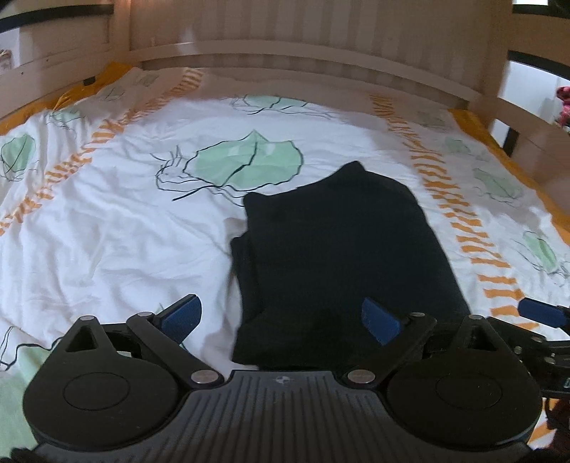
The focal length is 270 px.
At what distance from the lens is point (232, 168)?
0.447 meters

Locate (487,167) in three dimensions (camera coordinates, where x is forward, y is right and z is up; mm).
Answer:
(585, 602, 208)

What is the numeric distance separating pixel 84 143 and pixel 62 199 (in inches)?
11.30

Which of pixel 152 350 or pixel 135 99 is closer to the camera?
pixel 152 350

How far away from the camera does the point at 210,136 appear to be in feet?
1.835

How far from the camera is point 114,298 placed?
0.217 m

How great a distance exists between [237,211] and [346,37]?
1059 millimetres

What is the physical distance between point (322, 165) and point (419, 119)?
66.7cm

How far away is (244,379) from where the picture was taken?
60mm

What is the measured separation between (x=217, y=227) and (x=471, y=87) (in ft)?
4.505

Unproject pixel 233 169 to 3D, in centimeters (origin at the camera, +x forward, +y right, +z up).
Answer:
(44.3, -8.5, 12.0)

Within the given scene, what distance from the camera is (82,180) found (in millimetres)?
388

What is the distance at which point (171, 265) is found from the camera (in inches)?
10.74

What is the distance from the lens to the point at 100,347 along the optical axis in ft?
0.205

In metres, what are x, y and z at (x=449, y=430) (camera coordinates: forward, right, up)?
(0.036, 0.035, -0.040)

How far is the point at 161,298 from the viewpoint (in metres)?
0.228

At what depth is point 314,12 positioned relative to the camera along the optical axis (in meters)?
0.828

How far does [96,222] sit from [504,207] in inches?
31.00

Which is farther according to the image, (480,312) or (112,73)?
(112,73)

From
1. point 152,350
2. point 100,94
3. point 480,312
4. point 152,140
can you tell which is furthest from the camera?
point 100,94

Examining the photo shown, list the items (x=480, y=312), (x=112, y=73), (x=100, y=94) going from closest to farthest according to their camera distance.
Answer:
1. (x=480, y=312)
2. (x=100, y=94)
3. (x=112, y=73)

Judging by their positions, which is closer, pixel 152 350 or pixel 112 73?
pixel 152 350

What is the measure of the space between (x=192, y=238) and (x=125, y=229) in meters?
0.099
